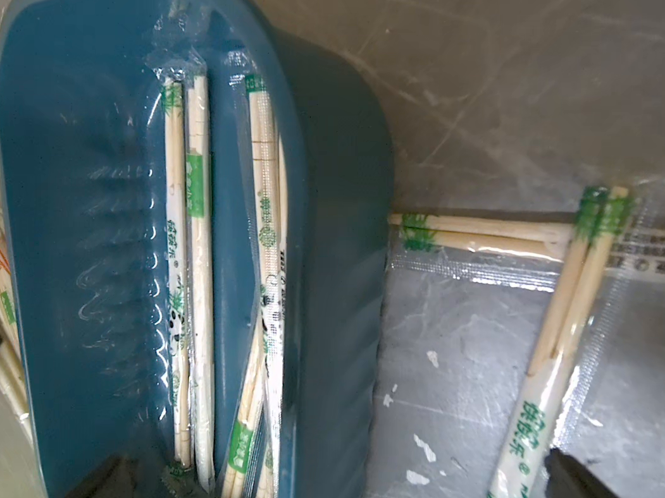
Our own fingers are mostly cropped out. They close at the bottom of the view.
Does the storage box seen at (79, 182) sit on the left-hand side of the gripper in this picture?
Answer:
yes
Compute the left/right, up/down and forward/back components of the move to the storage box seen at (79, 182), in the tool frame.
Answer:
0.111 meters left, then 0.021 meters up, then 0.117 meters forward
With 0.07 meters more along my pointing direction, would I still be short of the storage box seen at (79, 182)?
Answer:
yes
